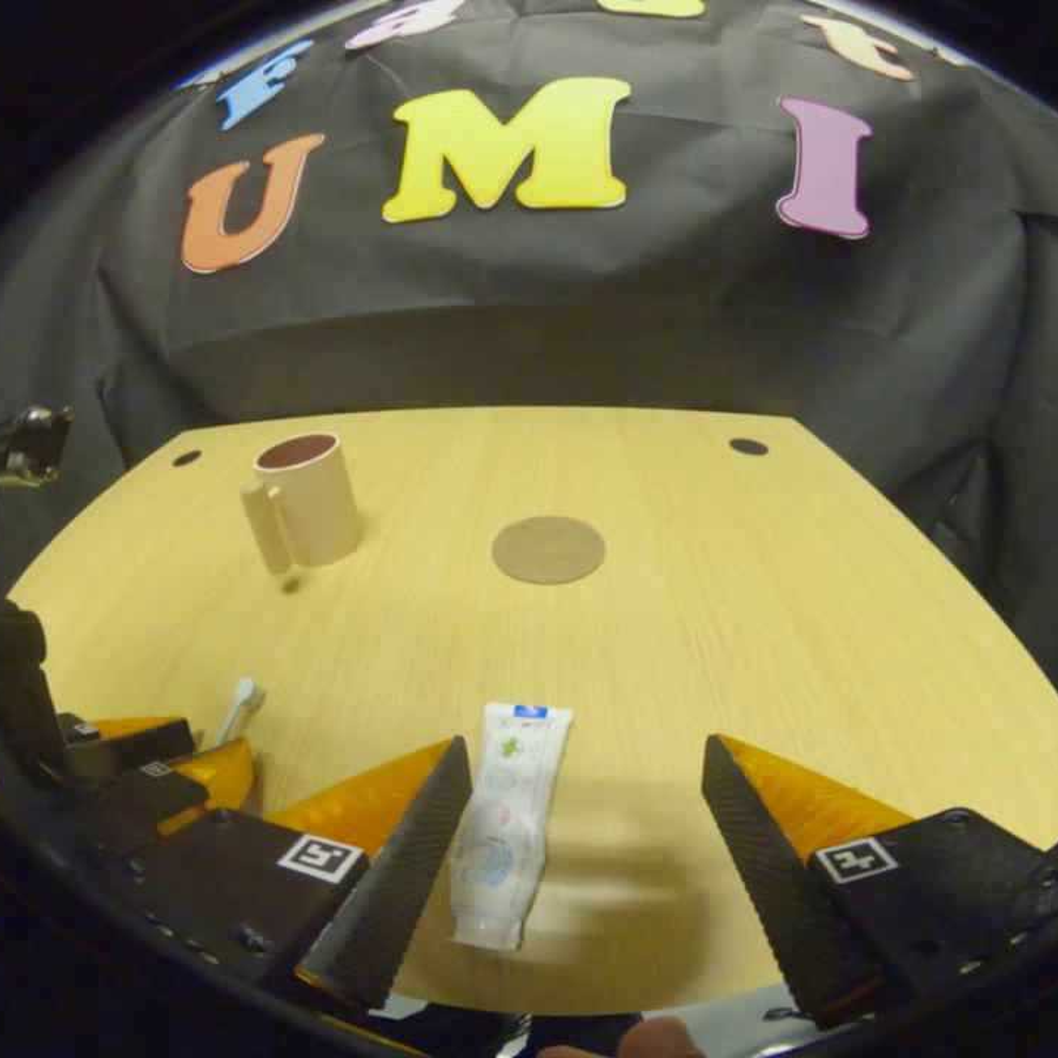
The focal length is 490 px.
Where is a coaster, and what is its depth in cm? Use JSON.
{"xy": [550, 548], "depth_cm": 39.7}
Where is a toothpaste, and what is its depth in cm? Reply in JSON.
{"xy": [497, 857], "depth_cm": 18.2}
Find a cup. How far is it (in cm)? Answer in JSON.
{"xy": [301, 472], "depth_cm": 31.6}
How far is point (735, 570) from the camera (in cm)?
37.6
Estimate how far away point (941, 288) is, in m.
0.496
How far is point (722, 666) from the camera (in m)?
0.296
